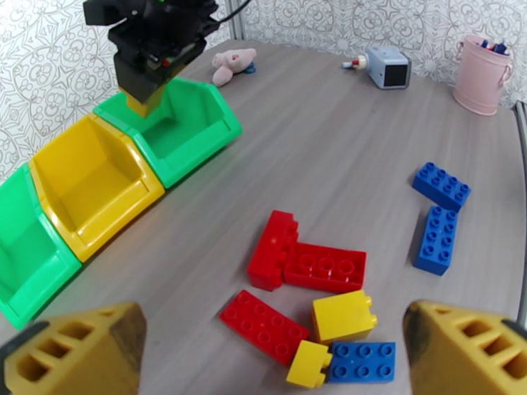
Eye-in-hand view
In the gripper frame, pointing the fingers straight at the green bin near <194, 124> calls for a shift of 10.6 cm left and 3.5 cm down.
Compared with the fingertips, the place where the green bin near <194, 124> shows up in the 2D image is higher.
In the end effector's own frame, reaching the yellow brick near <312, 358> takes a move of 2.7 cm right, 9.8 cm down and 3.6 cm forward.
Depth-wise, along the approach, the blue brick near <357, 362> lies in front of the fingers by 3.3 cm.
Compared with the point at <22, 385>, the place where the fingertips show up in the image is higher.
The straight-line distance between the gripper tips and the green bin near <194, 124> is 36.1 cm.
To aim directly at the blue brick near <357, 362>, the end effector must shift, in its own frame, down.
